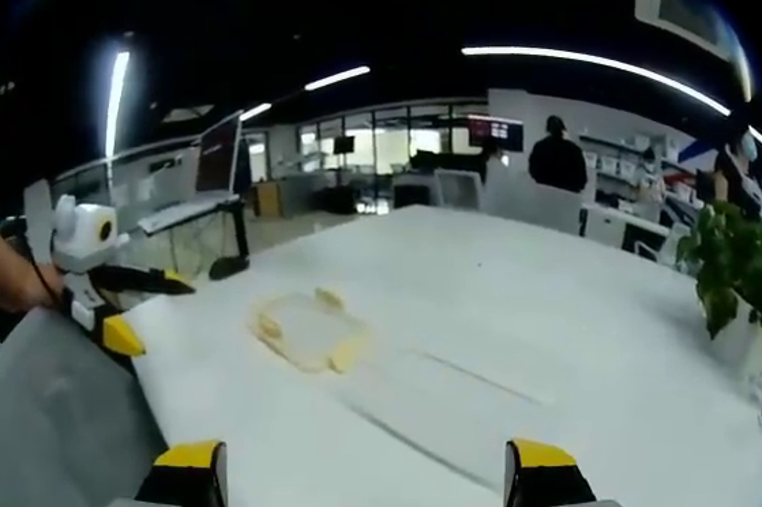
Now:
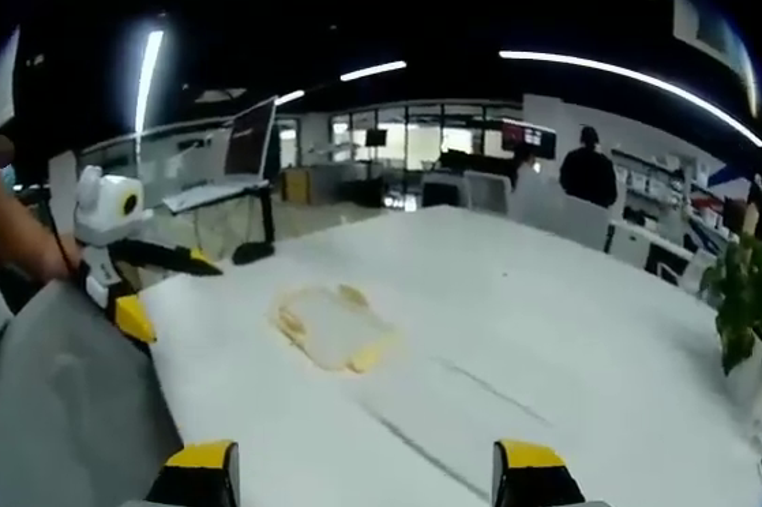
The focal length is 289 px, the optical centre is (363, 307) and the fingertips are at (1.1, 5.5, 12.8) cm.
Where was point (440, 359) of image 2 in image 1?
[421, 351]
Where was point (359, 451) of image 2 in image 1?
[347, 448]
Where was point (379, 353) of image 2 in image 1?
[359, 352]
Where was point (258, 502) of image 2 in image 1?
[248, 501]
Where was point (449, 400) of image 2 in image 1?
[433, 391]
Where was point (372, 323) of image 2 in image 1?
[350, 323]
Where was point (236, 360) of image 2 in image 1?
[219, 369]
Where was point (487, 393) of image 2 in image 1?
[472, 381]
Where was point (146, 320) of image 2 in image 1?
[134, 336]
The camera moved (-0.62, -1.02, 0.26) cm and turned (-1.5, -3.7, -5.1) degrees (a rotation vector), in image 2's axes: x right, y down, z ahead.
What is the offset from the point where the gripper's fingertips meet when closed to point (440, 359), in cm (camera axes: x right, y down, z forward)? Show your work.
Same point in image 1: (421, 351)
Lens distortion: small
Corrected for the turn = (421, 351) rotated by (1.5, 3.7, 5.1) degrees = (437, 350)
Shift in y = 350 - 359 = -9 px, too small to triangulate
Depth by eye ≈ 32.1 cm
Right of the camera ≈ 8.9 cm
Down from the camera ≈ 5.9 cm
From the fingertips = (right, down, depth) - fingertips = (8.9, 5.9, 32.1) - (1.1, 5.5, 12.8) = (7.8, 0.4, 19.3) cm
Would the fingertips close on that exact spot? no
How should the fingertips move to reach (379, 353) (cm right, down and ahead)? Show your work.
Same point in image 1: (359, 352)
Lens distortion: small
Corrected for the turn = (359, 352) rotated by (1.5, 3.7, 5.1) degrees = (374, 345)
Shift in y = 345 - 353 = -8 px, too small to triangulate
Depth by eye ≈ 33.1 cm
Right of the camera = (x - centre x) * depth / focal length = (379 - 363) * 33.1 / 289 = 1.8 cm
Down from the camera = (y - centre y) * depth / focal length = (353 - 307) * 33.1 / 289 = 5.3 cm
From the fingertips = (right, down, depth) - fingertips = (1.8, 5.3, 33.1) - (1.1, 5.5, 12.8) = (0.7, -0.2, 20.3) cm
Would the fingertips close on that exact spot? no
